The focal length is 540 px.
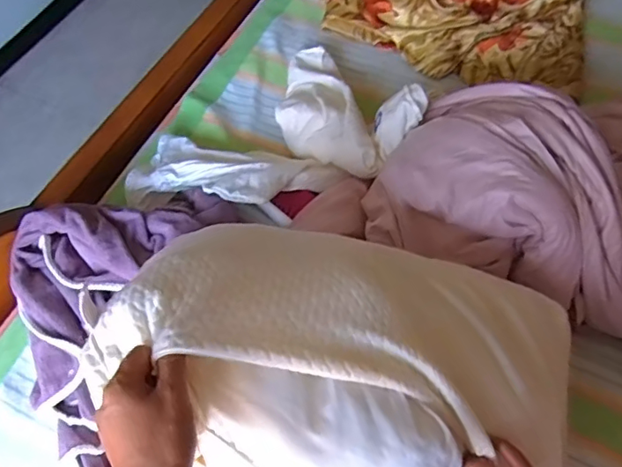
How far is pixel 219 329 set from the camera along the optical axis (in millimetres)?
430

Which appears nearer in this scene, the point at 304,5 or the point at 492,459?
the point at 492,459

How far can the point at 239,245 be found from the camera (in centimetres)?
52.6

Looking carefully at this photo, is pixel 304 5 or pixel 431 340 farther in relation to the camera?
pixel 304 5

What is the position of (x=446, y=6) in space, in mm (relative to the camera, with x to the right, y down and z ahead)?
(259, -435, 1027)

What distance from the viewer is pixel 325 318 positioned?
1.544 ft

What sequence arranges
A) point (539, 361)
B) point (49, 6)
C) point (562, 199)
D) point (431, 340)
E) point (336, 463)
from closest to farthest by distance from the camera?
1. point (336, 463)
2. point (431, 340)
3. point (539, 361)
4. point (562, 199)
5. point (49, 6)

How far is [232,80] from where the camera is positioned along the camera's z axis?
105.7cm

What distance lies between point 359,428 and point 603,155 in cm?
51.3

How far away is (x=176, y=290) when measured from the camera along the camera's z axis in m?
0.46

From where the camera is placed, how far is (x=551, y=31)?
3.562ft

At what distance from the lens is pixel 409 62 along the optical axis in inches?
41.98

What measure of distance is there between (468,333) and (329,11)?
813 millimetres

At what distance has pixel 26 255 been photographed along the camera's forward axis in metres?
0.82

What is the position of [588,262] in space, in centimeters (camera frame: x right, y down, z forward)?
(36.1, 3.7, 69.9)

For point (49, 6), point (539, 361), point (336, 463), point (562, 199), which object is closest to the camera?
point (336, 463)

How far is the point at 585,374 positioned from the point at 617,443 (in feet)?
0.31

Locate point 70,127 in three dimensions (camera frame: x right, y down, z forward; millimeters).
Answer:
(-893, -393, 1986)

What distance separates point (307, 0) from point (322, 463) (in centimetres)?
102.6

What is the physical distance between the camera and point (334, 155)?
2.804ft

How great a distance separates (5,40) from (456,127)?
1924 mm

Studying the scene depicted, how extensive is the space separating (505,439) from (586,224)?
31.2cm

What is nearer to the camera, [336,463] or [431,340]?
[336,463]
